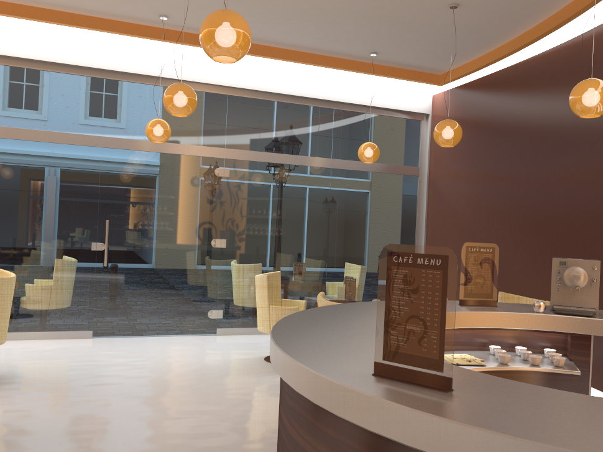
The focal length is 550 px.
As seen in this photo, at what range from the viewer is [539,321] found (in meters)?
3.36

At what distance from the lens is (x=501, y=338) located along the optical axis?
355cm

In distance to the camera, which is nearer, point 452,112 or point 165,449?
point 165,449

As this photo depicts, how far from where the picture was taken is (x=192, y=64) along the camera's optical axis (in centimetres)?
752

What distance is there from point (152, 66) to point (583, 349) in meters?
6.15

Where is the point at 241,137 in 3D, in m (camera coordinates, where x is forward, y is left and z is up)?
(7.86, 0.85, 1.27)

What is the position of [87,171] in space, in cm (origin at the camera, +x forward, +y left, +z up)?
(715, 278, 70)

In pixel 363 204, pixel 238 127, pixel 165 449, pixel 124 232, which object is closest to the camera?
pixel 165 449

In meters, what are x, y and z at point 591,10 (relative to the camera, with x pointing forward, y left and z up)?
(5.53, -2.90, 2.16)

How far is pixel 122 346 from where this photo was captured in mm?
6804

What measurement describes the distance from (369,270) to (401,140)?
2.13m

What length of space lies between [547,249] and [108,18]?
19.3ft

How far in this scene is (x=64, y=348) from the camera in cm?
656

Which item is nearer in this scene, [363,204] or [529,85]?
[529,85]

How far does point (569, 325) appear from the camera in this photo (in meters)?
3.32

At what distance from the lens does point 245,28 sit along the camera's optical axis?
3097 millimetres

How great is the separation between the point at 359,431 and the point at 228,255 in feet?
20.7

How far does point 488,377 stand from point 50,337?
257 inches

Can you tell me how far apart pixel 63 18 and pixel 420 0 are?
414cm

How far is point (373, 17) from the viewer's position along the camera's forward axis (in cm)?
628

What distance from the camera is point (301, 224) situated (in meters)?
8.19

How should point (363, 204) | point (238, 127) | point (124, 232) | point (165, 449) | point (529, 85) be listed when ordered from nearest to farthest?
point (165, 449), point (529, 85), point (124, 232), point (238, 127), point (363, 204)

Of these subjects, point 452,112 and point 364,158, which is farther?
point 452,112
